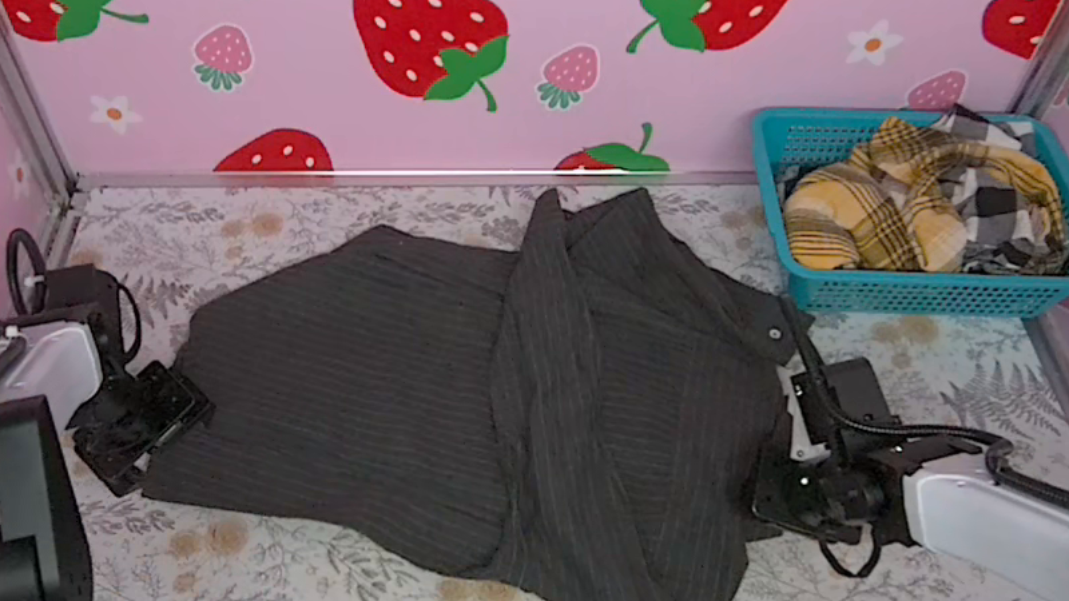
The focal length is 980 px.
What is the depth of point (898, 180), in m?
1.117
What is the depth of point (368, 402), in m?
1.035
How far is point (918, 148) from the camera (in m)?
1.142
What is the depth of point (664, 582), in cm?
89.2
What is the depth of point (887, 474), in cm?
66.7
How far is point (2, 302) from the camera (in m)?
0.902
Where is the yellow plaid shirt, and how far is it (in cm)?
(882, 207), 106.5 cm
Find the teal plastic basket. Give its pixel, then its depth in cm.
(787, 138), 118.1 cm
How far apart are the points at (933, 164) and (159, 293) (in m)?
0.897
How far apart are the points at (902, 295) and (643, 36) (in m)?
0.406
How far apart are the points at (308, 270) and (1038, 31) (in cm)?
87.9
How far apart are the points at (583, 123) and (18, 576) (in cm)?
85.7
